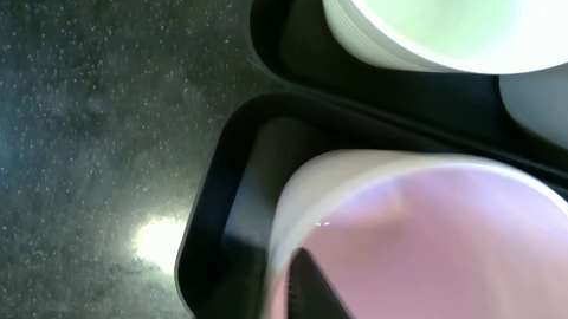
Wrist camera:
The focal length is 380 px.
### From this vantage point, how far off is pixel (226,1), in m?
Close to 0.163 meters.

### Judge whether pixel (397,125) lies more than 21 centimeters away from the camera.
No.

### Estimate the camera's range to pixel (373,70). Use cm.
Roughly 16.1 centimeters from the viewpoint.

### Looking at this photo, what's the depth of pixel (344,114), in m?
That's 0.155 meters.

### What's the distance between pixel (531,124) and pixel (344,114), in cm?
Just about 6.8 centimeters.

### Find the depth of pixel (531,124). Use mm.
Close to 148 millimeters.

